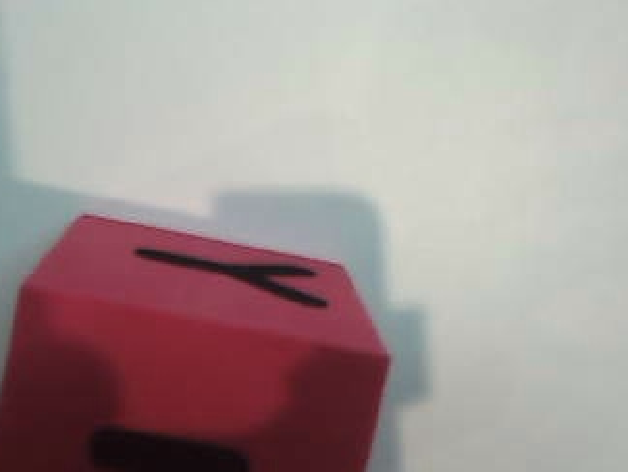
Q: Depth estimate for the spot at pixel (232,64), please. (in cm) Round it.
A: 16 cm
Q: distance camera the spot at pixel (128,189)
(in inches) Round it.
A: 6 in
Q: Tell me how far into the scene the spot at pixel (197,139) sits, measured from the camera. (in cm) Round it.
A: 16 cm
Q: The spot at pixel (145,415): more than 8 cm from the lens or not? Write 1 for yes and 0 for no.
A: 1
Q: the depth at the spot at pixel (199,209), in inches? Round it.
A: 6 in
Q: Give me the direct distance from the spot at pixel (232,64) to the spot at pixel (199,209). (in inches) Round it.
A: 1 in
